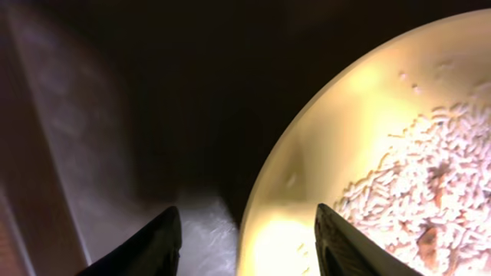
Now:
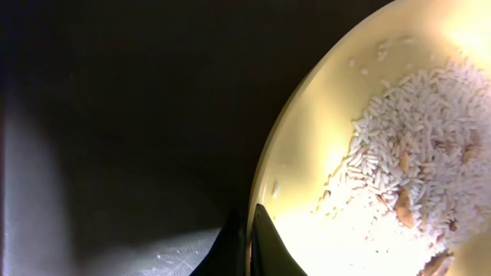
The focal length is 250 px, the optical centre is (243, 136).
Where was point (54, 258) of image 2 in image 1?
out of view
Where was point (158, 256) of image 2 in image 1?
out of view
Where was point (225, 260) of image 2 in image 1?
on the gripper
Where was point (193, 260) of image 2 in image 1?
out of view
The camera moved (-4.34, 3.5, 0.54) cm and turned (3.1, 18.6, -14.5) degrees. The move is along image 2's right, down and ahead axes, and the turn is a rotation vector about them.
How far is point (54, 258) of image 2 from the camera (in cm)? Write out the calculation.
Same point in image 1: out of view, so can't triangulate
Depth ≈ 8.3 cm
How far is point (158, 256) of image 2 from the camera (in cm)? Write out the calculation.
Same point in image 1: out of view, so can't triangulate
Depth ≈ 9.4 cm
